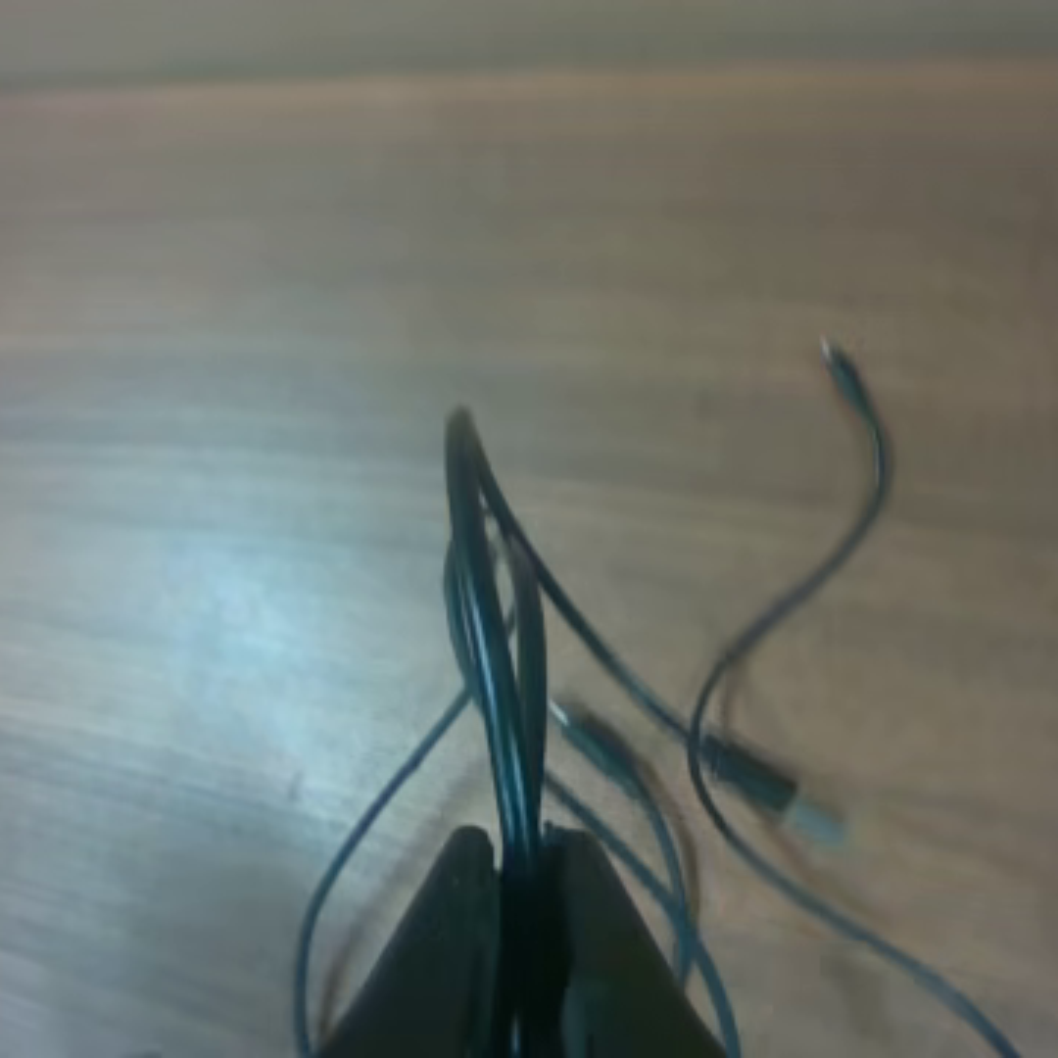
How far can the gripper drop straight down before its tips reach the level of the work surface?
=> I'd estimate 9.7 in.
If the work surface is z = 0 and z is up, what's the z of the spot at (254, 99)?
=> It's 0.0 in up.
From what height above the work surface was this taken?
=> The camera is at 13.5 in.
